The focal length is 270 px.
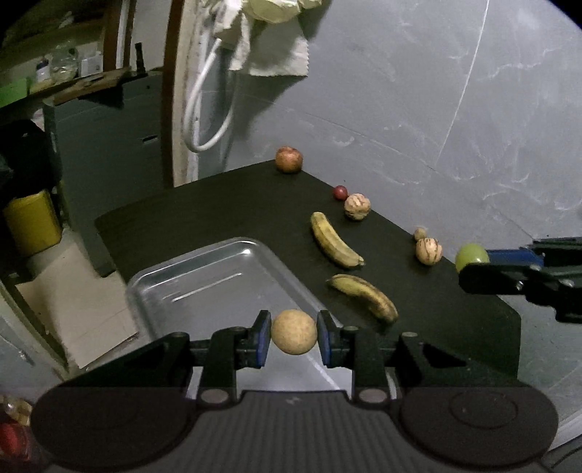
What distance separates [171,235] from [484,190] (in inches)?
21.95

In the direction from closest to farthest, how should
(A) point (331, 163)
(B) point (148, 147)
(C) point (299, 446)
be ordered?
(C) point (299, 446)
(A) point (331, 163)
(B) point (148, 147)

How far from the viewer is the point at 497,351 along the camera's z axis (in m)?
0.341

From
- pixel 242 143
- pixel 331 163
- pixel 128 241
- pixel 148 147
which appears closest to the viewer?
pixel 128 241

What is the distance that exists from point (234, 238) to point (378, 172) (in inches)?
13.38

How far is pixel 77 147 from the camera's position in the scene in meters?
0.711

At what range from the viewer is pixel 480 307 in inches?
16.24

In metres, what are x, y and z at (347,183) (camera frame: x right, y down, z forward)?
(0.122, -0.158, 0.602)

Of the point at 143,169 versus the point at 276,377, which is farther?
the point at 143,169

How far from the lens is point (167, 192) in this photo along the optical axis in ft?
1.568

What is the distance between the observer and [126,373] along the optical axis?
0.210 ft

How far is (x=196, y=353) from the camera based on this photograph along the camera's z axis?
0.096 metres

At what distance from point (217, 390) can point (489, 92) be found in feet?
1.777

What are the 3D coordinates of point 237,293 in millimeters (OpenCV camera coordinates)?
(-75, 54, 344)

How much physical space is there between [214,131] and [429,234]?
0.685 metres

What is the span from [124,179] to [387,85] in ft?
3.535

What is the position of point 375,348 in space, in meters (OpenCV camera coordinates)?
(0.029, 0.035, 0.091)

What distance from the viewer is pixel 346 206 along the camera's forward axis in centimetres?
51.2

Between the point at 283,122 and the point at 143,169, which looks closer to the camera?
the point at 283,122

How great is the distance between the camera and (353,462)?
0.036 m

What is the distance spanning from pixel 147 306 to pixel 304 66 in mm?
582

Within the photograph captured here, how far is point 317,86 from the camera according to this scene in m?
0.531

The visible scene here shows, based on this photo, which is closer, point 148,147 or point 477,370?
point 477,370
